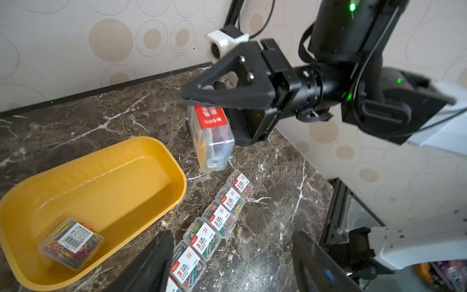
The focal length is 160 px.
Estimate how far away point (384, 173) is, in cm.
58.1
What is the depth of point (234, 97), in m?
0.142
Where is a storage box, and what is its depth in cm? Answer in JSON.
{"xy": [113, 182], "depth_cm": 34.5}
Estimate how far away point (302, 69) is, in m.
0.189
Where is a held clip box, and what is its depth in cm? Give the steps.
Location: (212, 141)
Opposite edges: (204, 106), (221, 169)
Apparent size = √((221 - 204)² + (169 - 106)²) = 65 px
Physical size ≈ 5.7 cm
Distance = focal length × physical size / apparent size = 160 × 5.7 / 65 = 14.0 cm
